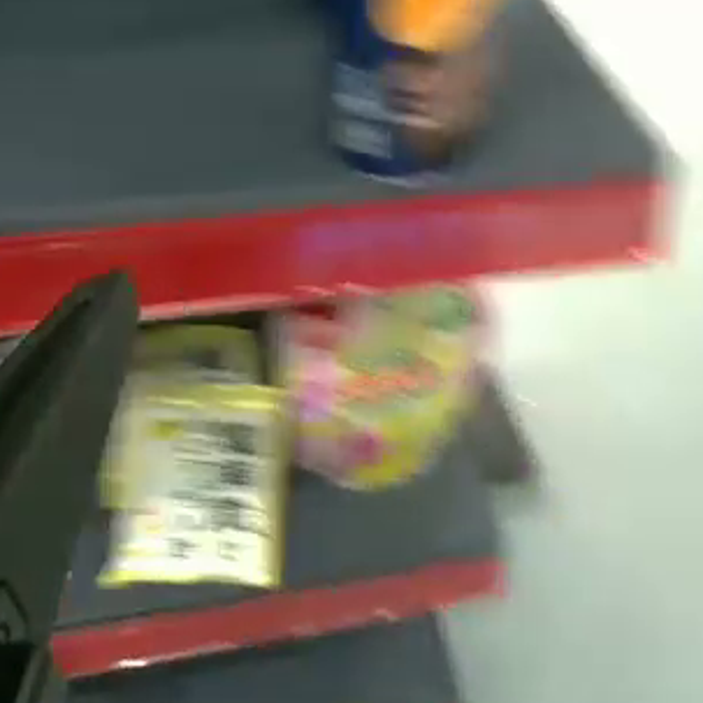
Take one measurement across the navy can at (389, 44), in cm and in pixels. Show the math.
Actual size ≈ 5.5 cm
Opposite edges: (335, 44), (488, 44)
Size in the image = 488 − 335 = 153 px
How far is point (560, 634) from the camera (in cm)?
112.5
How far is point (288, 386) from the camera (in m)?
0.604
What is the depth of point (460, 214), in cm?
31.5
